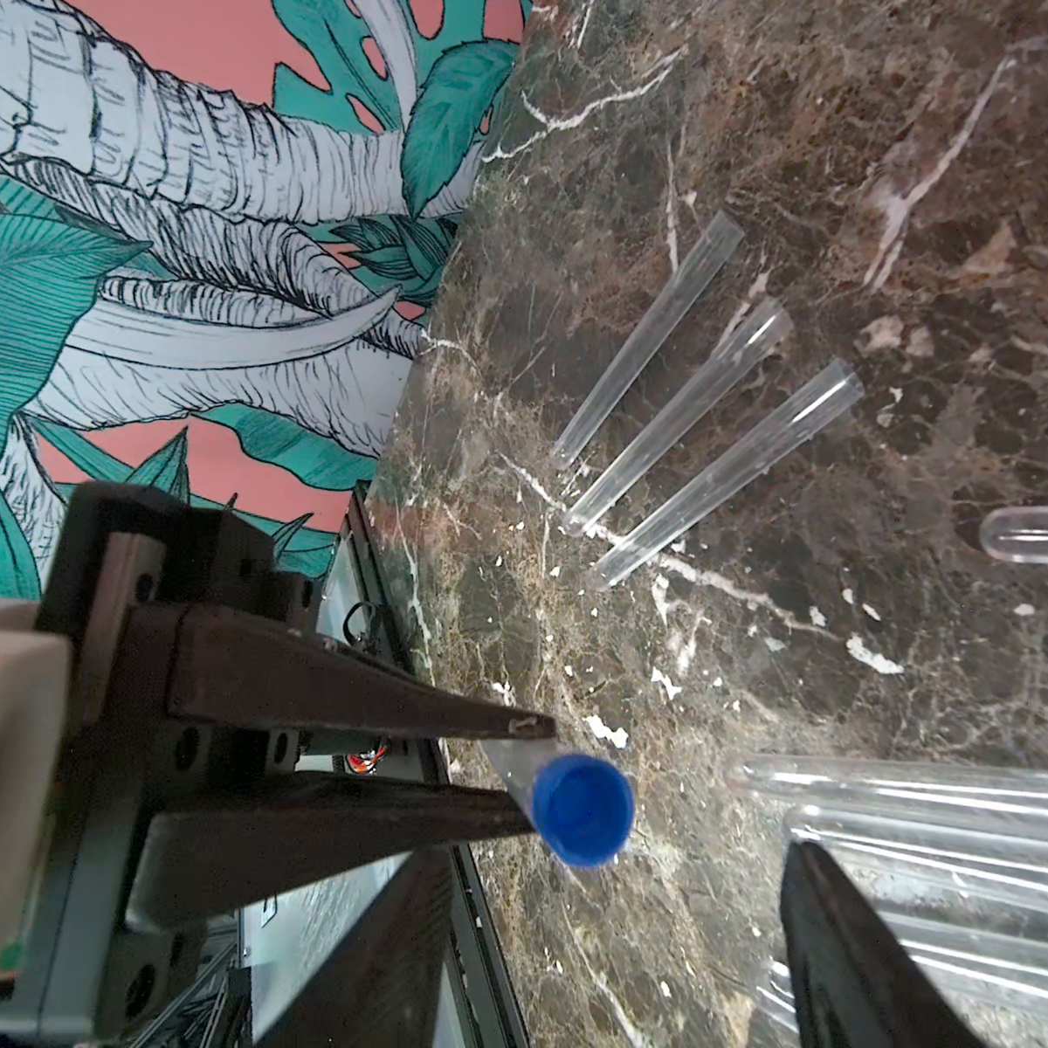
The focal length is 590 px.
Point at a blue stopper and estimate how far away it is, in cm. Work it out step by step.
Position in the image: (582, 791)
Edge pixels: (533, 810), (634, 810)
Size in the image = 634 - 533 = 101 px
Physical size ≈ 1.7 cm
Distance = focal length · physical size / size in the image = 590 · 1.7 / 101 = 9.9 cm
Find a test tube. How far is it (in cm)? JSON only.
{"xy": [832, 390], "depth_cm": 20.3}
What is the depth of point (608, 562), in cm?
29.7
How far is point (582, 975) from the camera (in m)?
0.264
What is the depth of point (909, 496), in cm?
18.5
